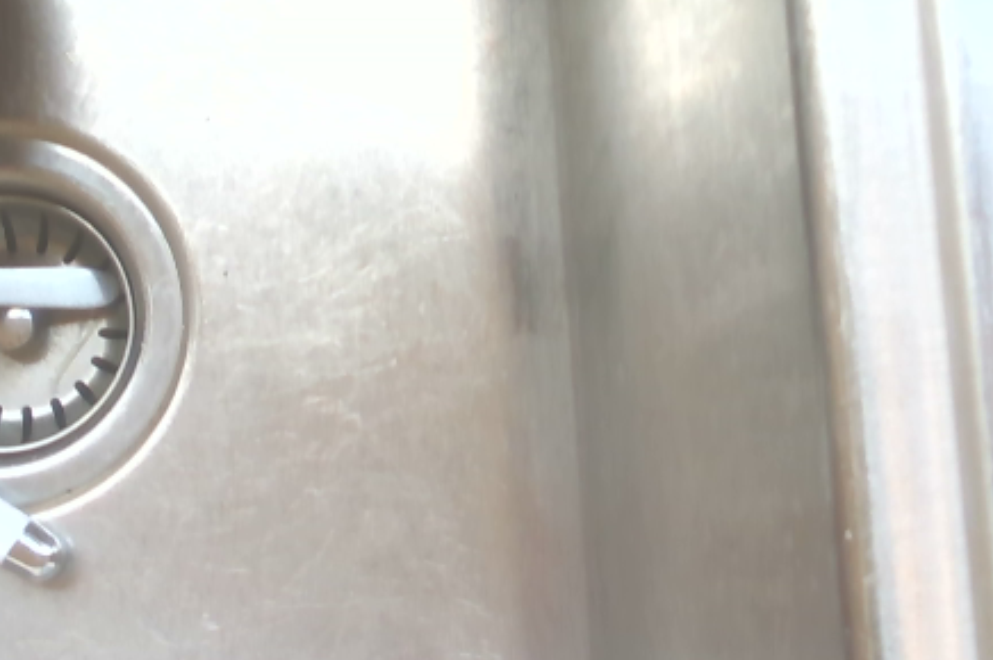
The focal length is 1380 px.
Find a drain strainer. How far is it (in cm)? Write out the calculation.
Location: (12, 381)
Opposite edges: (5, 196), (5, 454)
Size in pixels = 454 - 196 = 258 px
True size ~ 7.7 cm
Depth = focal length * true size / size in pixels = 1380 * 7.7 / 258 = 41.2 cm
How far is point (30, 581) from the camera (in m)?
0.403
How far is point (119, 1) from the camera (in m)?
0.415
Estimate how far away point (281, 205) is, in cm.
41.4
